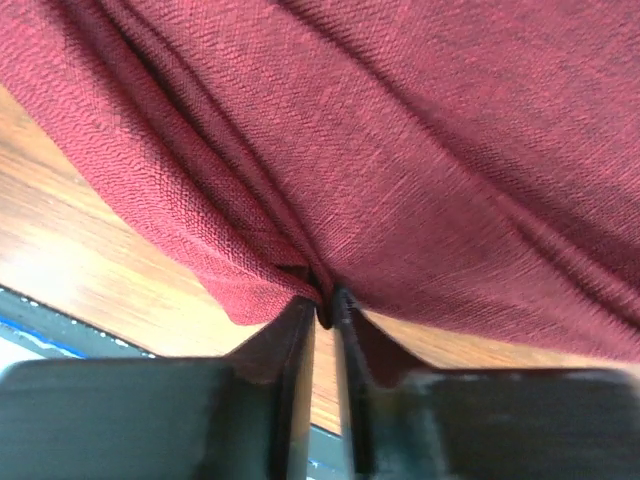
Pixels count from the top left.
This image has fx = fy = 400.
Operator: the fabric located at column 430, row 155 less than 0.04 m from the end effector fingertips
True or false?
Robot: false
